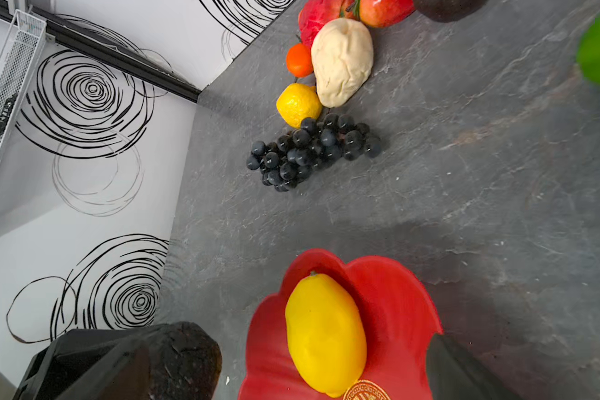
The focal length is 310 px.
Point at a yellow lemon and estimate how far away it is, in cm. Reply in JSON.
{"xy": [325, 331], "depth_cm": 23.0}
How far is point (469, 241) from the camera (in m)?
0.226
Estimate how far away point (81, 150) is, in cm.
74.0
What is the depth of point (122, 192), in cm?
77.6
